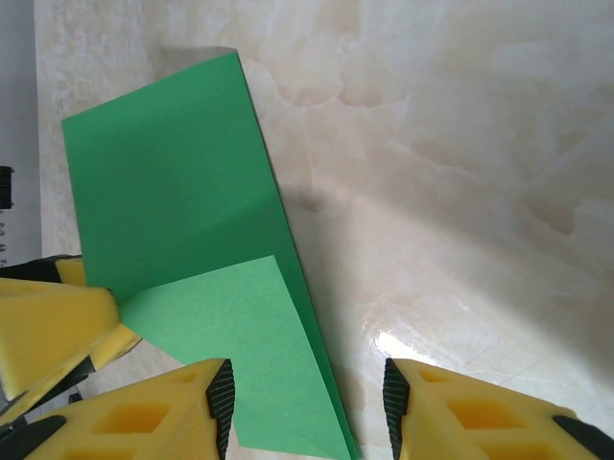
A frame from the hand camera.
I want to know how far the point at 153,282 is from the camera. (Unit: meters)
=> about 0.169 meters
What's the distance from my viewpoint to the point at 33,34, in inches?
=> about 18.8 inches
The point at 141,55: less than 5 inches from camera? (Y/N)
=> N
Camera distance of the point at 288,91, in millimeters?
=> about 160 millimeters
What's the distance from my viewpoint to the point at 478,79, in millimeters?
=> about 106 millimeters
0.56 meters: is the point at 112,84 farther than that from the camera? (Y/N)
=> N
